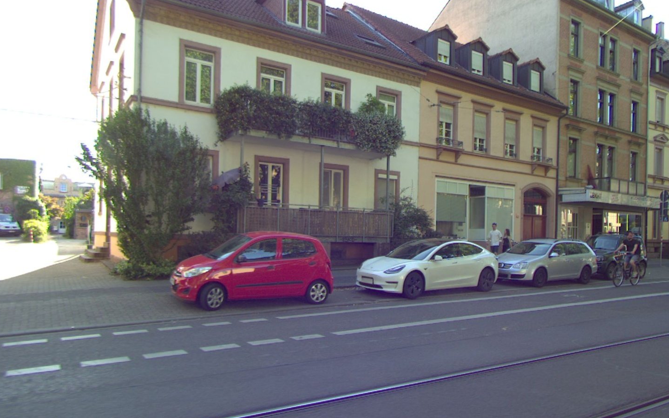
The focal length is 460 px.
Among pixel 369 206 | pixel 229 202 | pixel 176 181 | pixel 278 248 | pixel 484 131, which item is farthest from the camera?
pixel 484 131

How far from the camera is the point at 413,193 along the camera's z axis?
20.3 metres

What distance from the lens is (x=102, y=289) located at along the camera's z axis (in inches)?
392

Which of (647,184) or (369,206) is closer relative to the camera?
(369,206)

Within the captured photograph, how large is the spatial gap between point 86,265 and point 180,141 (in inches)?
215

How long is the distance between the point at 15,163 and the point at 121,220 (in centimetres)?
4231

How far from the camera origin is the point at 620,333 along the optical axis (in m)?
6.91

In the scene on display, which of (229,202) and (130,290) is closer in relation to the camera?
(130,290)

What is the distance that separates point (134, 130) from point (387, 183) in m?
10.5

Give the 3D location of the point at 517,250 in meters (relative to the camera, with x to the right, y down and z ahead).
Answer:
(6.04, 1.33, 15.10)

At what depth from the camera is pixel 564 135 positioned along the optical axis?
2679cm

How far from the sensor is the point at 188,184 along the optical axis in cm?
1356

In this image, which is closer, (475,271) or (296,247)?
(296,247)

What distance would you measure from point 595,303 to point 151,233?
1123 centimetres

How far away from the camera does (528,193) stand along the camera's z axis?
1068 inches

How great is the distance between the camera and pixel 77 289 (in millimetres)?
10020

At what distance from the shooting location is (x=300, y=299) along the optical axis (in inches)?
402

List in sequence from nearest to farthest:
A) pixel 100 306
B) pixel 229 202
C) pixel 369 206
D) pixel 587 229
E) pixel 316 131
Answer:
pixel 100 306, pixel 229 202, pixel 316 131, pixel 369 206, pixel 587 229

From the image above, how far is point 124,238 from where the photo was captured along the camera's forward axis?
1297cm

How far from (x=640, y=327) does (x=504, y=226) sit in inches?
507

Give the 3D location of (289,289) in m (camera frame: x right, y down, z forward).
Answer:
(-0.99, 1.69, 9.95)

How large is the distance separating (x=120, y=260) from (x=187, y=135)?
12.9 ft

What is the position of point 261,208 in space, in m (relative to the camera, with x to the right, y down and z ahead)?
(-2.36, -0.02, 14.78)
